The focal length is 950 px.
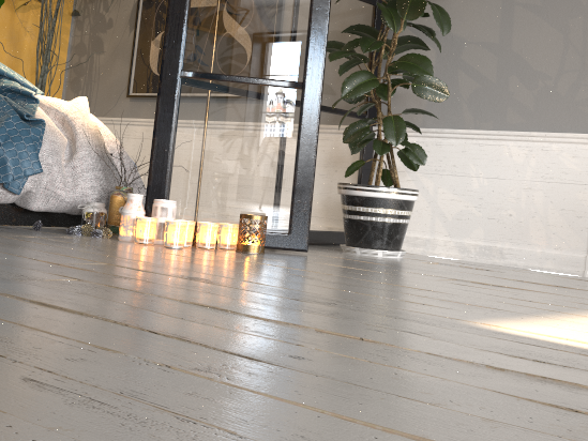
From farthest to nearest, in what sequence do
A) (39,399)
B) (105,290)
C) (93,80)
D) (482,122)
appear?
(93,80), (482,122), (105,290), (39,399)

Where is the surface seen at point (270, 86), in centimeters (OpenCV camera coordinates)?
(-9, -53, 372)

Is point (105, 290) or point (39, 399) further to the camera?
point (105, 290)

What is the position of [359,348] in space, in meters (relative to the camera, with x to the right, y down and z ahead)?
(0.11, 0.21, 1.60)

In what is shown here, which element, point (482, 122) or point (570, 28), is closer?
point (570, 28)

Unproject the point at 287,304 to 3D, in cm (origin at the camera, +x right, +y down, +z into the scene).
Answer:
(-1, 18, 212)

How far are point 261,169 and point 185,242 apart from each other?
0.44 meters

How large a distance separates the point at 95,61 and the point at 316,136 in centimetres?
300

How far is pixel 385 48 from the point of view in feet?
13.8

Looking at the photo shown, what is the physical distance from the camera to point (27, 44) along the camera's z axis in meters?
6.22

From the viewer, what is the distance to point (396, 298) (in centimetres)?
244

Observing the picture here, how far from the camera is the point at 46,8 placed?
19.0 ft

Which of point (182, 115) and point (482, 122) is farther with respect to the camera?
point (482, 122)

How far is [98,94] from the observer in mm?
6241

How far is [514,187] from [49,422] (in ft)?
11.4

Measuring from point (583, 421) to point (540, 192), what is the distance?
3.02m

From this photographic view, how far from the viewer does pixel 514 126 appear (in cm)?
422

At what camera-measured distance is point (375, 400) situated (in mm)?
1216

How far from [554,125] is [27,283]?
270 centimetres

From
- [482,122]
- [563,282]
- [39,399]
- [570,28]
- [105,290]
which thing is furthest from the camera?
[482,122]

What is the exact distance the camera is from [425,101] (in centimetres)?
454

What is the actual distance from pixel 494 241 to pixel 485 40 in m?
0.93

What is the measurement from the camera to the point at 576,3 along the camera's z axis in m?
4.02
